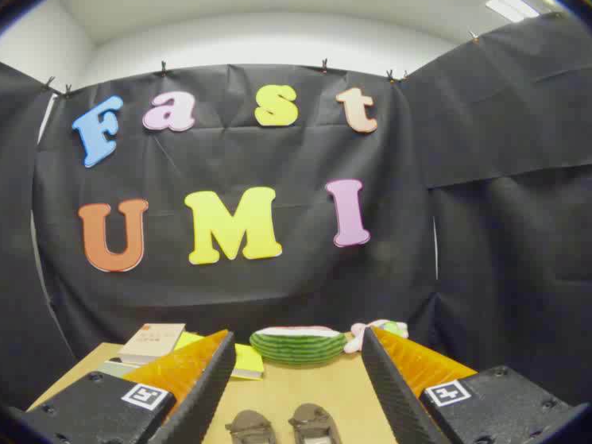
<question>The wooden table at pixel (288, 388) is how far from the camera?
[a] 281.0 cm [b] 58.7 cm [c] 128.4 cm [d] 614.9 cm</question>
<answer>[b] 58.7 cm</answer>
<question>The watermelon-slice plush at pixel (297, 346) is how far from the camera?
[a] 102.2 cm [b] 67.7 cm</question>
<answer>[b] 67.7 cm</answer>
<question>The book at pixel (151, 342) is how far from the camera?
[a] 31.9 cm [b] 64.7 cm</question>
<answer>[b] 64.7 cm</answer>
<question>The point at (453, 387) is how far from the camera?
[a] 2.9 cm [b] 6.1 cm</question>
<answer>[b] 6.1 cm</answer>
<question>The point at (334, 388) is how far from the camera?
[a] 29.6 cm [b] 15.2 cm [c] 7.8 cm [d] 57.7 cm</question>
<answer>[d] 57.7 cm</answer>
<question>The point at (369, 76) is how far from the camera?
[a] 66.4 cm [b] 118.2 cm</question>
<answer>[b] 118.2 cm</answer>
